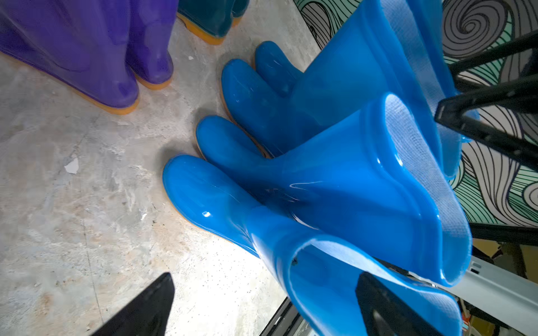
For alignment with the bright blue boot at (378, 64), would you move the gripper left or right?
right
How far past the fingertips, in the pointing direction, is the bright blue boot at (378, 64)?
11.7 cm forward.
